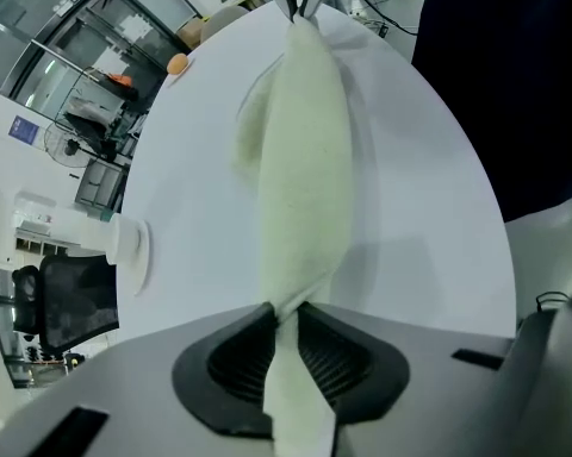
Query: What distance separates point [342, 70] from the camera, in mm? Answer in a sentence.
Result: From the viewpoint of this photo, point [342, 70] is 185 mm away.
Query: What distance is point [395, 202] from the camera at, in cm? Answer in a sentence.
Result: From where the picture was taken, point [395, 202] is about 13.9 cm away.
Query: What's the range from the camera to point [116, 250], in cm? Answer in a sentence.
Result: The depth of point [116, 250] is 24.6 cm.
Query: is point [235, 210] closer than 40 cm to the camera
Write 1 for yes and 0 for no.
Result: 1
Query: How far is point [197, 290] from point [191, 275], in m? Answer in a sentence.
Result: The distance of point [197, 290] from point [191, 275] is about 0.023 m.
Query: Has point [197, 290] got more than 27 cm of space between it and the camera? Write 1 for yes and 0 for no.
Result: 0
